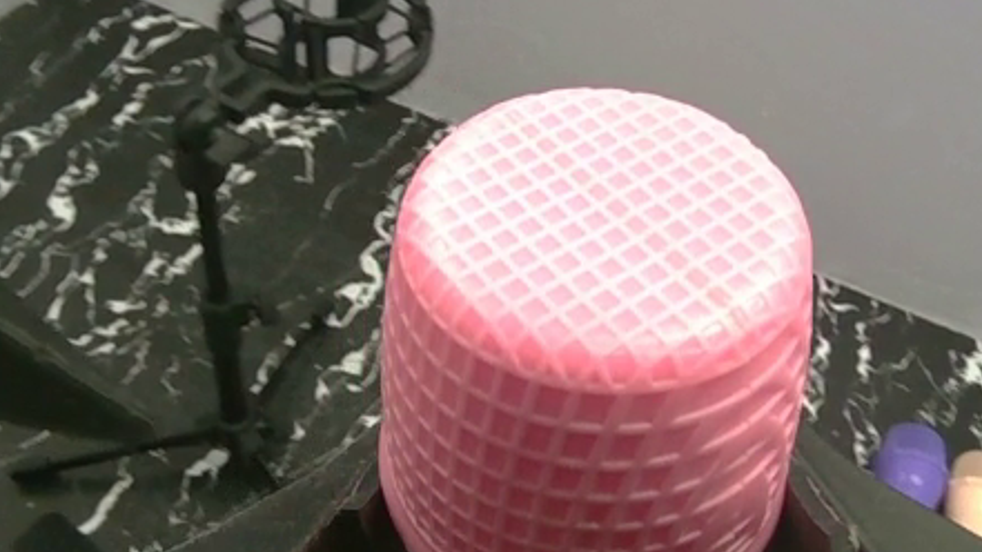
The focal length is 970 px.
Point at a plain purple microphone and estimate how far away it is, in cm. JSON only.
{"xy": [909, 461], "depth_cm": 63.9}
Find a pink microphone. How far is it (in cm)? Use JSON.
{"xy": [602, 283], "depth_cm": 8.3}
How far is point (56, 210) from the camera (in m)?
0.68
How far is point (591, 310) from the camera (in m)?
0.08
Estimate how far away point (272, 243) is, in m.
0.70
